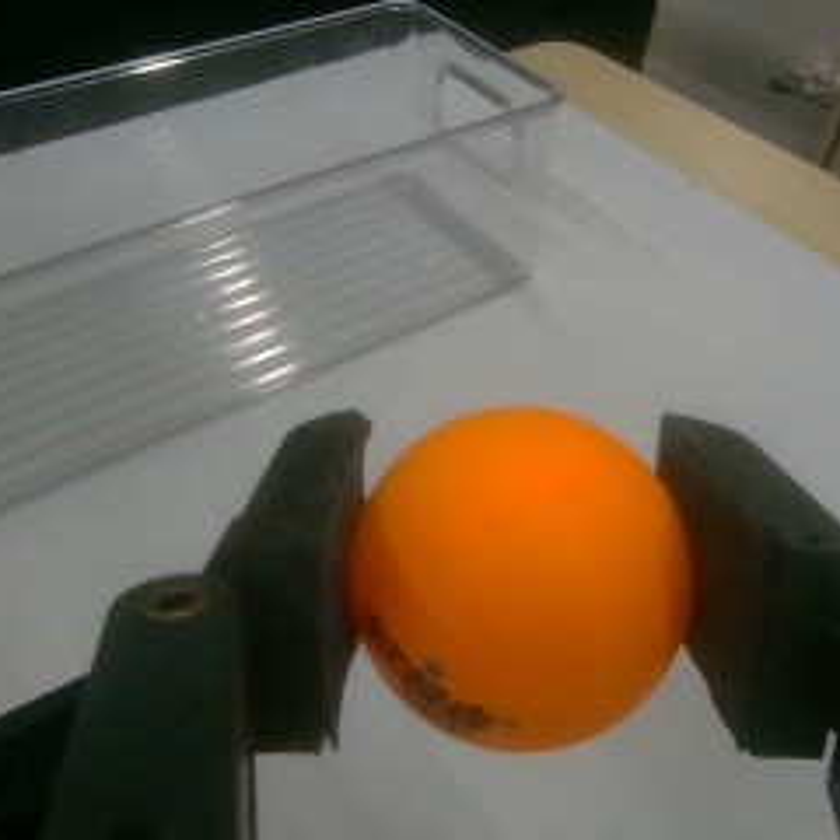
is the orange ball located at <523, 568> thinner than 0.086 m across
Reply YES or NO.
YES

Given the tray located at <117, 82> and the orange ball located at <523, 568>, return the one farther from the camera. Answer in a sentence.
The tray is deeper.

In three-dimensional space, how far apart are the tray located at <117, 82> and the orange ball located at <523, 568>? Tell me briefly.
Close to 0.251 m.

